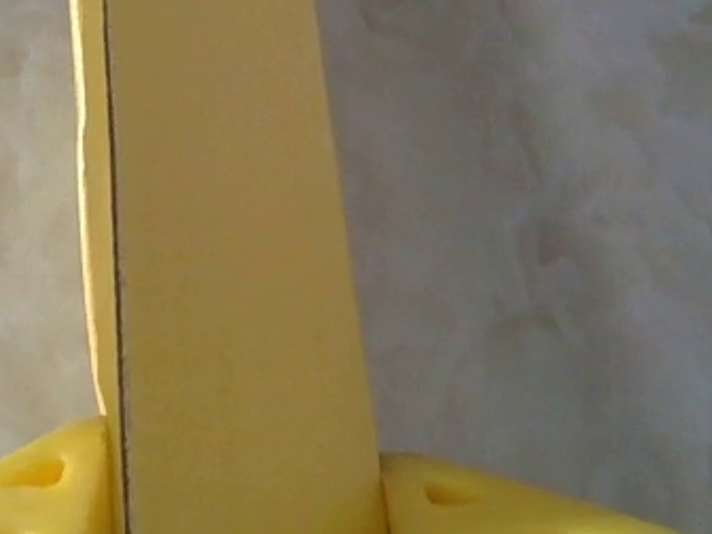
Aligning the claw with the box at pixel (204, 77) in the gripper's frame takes 1 centimeter left and 4 centimeters up.
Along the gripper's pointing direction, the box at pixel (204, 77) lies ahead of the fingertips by 2 centimeters.
